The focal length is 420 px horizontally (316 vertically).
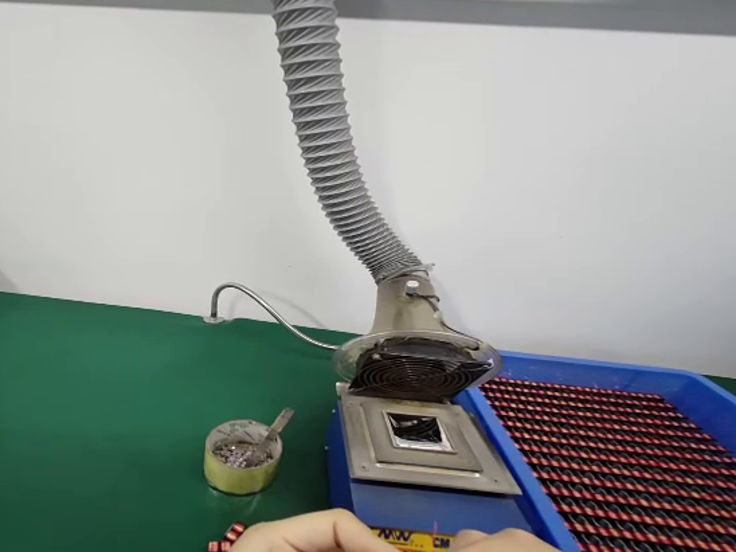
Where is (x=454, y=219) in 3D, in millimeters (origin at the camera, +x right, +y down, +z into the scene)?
(128, -118, 753)

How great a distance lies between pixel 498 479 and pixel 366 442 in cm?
11.8

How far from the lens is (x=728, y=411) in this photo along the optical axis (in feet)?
2.327

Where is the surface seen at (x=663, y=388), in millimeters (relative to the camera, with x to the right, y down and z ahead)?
(439, 238, 777)

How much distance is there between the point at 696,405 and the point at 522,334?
0.253 m

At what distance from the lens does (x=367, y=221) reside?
1.976ft

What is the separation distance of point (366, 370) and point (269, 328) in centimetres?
37.9

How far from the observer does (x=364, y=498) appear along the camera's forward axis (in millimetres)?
341

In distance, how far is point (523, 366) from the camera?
722 mm

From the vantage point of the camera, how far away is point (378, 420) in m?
0.431

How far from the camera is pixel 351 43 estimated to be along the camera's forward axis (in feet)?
2.000

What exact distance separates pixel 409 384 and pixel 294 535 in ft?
1.113

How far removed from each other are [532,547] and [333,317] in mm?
677

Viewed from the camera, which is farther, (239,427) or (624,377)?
(624,377)

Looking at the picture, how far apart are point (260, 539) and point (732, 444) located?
750 millimetres

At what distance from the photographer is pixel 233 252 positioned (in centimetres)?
73.7

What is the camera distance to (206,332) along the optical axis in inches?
29.97

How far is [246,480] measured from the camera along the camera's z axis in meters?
0.390

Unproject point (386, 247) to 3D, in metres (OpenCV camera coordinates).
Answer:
(0.020, -0.051, 0.619)
